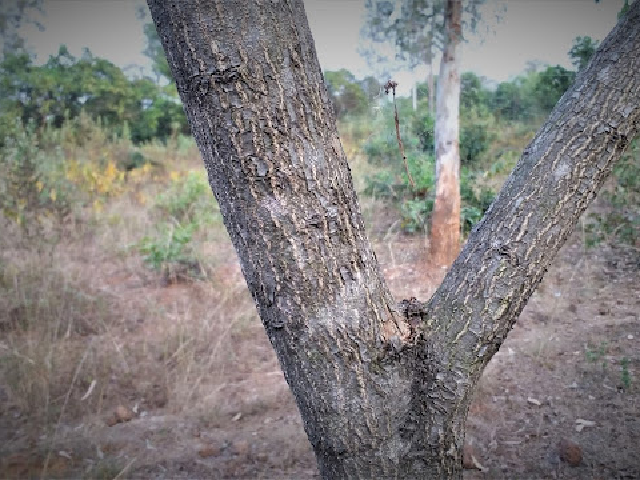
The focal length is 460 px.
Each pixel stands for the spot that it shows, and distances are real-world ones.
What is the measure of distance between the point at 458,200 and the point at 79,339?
3073 millimetres

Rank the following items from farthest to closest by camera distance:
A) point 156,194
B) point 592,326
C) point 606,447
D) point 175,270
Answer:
point 156,194 → point 175,270 → point 592,326 → point 606,447

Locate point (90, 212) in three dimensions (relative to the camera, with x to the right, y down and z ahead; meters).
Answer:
(-2.81, -0.34, 5.76)

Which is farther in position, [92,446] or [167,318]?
[167,318]

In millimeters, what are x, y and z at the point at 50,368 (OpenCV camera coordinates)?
(-1490, 711, 2608)

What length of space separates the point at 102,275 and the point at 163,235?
27.9 inches

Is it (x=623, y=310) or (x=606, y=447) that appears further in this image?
(x=623, y=310)

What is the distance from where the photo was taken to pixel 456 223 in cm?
393

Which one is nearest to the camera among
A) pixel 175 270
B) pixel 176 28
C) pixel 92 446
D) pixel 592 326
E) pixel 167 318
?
pixel 176 28

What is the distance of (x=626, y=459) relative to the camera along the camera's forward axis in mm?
1737

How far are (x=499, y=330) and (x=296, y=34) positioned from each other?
0.76 m

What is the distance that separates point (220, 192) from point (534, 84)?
2831 mm

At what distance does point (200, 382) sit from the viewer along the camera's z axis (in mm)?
2764

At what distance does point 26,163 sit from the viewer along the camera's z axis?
434cm

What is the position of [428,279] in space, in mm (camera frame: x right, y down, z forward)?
(894, 322, 3748)

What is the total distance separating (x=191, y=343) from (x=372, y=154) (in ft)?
8.69

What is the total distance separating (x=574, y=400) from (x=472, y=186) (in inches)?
116

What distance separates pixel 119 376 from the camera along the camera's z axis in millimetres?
2794

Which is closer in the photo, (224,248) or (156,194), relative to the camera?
(224,248)

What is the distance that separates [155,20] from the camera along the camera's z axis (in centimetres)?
89

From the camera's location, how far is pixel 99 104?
30.3 ft

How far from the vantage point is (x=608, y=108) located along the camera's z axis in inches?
38.3

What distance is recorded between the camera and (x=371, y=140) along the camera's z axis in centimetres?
398
